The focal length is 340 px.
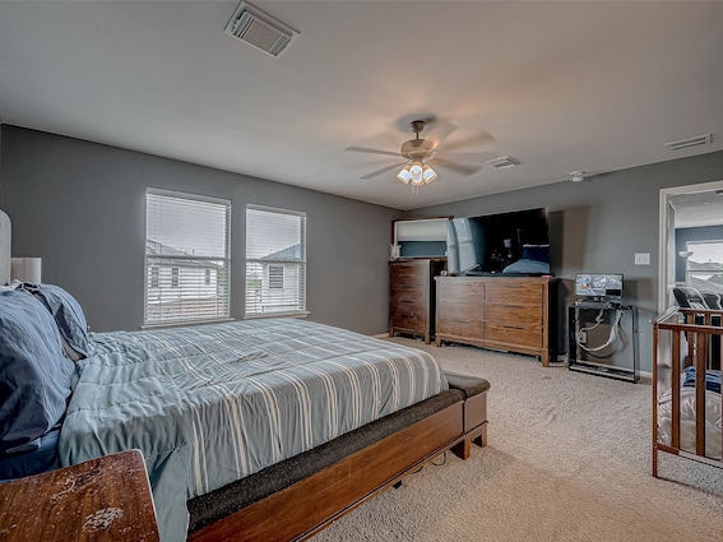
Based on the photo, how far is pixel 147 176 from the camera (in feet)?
11.8

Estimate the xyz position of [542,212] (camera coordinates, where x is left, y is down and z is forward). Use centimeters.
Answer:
(-232, -75, 431)

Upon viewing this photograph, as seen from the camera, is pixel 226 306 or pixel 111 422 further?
pixel 226 306

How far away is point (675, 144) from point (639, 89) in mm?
1443

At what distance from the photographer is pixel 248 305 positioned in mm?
4406

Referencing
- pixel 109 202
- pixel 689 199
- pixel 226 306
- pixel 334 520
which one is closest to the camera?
pixel 334 520

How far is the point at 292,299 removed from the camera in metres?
4.91

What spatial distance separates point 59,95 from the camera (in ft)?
7.91

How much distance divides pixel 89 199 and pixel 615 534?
4530 millimetres

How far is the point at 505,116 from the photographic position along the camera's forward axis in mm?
2640

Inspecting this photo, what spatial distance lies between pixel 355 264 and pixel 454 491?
407cm

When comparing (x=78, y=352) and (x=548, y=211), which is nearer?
(x=78, y=352)

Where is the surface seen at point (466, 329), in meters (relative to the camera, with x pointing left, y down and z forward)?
(-1.55, 0.87, 5.00)

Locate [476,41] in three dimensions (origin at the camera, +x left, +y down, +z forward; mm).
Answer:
(-609, -1213, 1784)

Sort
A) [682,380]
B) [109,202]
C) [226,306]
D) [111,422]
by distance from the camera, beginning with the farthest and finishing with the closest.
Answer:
1. [226,306]
2. [109,202]
3. [682,380]
4. [111,422]

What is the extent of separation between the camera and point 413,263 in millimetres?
5789

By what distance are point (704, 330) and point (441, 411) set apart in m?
1.46

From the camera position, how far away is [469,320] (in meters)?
4.96

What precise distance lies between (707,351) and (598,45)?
176 cm

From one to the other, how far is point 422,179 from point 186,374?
2285 millimetres

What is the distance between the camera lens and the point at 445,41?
1.79 m

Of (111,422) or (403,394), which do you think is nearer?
(111,422)

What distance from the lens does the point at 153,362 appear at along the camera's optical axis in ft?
5.93
